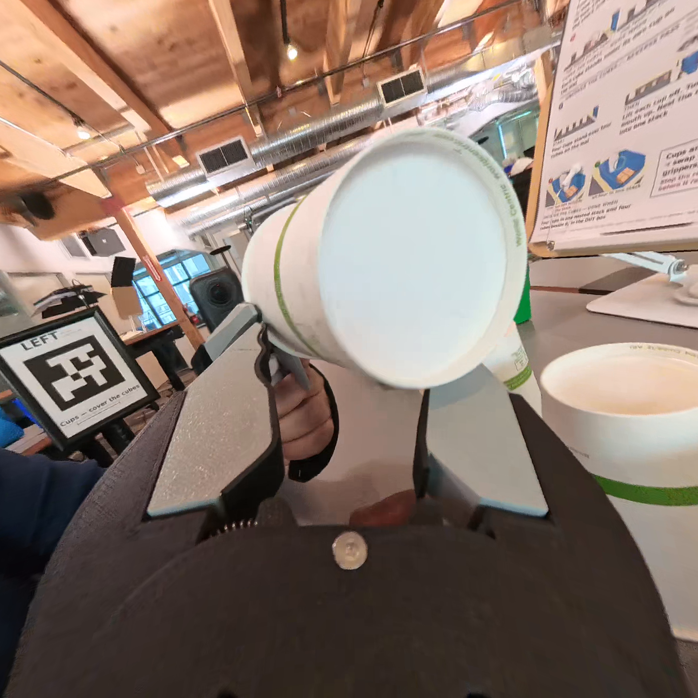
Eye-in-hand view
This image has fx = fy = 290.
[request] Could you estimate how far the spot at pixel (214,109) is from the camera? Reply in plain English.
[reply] 4.08 m.
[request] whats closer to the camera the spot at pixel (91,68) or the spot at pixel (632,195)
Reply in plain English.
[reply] That would be the spot at pixel (632,195).
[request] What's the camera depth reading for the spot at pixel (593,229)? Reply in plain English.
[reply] Approximately 0.34 m.
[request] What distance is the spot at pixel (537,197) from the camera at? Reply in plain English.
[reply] Somewhere near 0.42 m.
